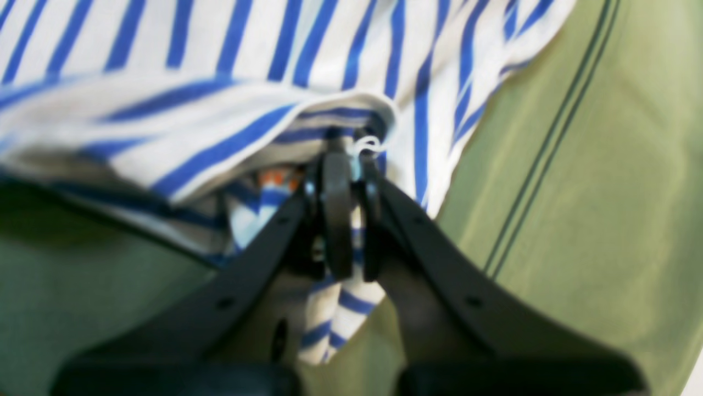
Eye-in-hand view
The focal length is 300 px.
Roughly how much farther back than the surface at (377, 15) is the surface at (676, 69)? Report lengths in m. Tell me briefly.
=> Depth difference is 0.033 m.
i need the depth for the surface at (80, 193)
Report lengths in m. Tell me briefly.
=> Close to 0.107 m.
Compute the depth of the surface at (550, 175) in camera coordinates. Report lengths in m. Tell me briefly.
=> Approximately 0.156 m.
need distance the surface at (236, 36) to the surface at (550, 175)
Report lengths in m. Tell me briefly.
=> Close to 0.162 m.
